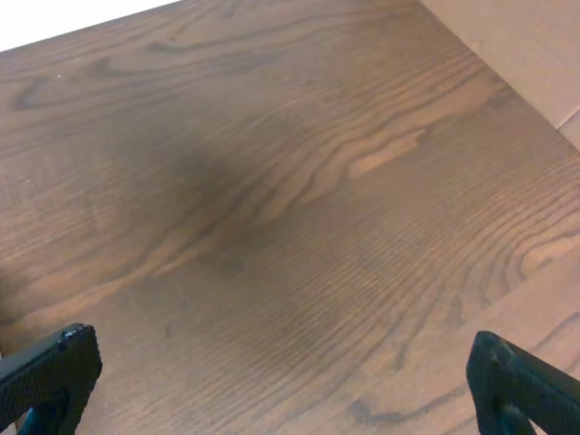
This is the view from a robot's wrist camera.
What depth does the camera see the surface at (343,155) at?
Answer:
Approximately 17.4 inches.
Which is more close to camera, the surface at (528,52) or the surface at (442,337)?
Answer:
The surface at (442,337).
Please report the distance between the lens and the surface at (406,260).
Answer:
Approximately 15.5 inches.
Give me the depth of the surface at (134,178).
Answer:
Approximately 15.8 inches.
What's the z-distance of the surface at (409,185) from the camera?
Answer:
Approximately 17.1 inches.
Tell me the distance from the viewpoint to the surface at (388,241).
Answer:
Approximately 15.8 inches.
